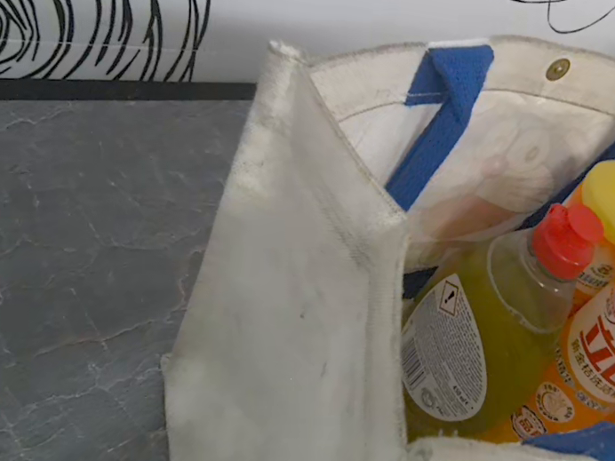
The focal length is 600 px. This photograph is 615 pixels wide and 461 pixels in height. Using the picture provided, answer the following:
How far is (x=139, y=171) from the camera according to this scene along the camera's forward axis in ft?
1.509

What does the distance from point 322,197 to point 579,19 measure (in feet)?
1.904

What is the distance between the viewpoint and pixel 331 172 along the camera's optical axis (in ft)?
0.639

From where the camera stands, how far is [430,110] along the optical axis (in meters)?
0.253

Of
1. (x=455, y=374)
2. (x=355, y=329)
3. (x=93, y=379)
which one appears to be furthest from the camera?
(x=93, y=379)

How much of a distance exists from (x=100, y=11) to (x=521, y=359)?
38.0 centimetres

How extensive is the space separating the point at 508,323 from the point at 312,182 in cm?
13.9

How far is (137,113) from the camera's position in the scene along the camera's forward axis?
48.8 cm

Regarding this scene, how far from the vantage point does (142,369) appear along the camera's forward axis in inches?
15.21

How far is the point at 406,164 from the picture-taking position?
10.66 inches

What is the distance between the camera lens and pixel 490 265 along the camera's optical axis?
292 millimetres

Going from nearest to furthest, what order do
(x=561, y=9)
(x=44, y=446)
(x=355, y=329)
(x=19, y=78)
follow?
(x=355, y=329) < (x=44, y=446) < (x=19, y=78) < (x=561, y=9)

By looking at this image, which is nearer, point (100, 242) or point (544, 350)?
point (544, 350)

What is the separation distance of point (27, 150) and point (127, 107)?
0.237 ft

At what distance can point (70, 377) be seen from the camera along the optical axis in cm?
37.5

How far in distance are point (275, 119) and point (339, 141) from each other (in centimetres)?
3.6

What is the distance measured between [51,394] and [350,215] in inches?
9.54

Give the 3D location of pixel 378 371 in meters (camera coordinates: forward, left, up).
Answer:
(0.158, -0.019, -0.035)

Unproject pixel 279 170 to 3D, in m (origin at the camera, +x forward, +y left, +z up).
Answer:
(0.224, 0.007, 0.020)

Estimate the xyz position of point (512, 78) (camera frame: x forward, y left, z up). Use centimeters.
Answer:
(27.3, -9.9, 6.9)

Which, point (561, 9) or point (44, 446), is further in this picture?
point (561, 9)

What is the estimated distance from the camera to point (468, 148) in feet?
1.002

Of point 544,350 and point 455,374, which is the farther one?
point 455,374
